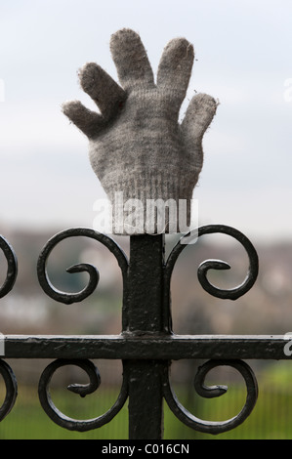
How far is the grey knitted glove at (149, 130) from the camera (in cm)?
148.4
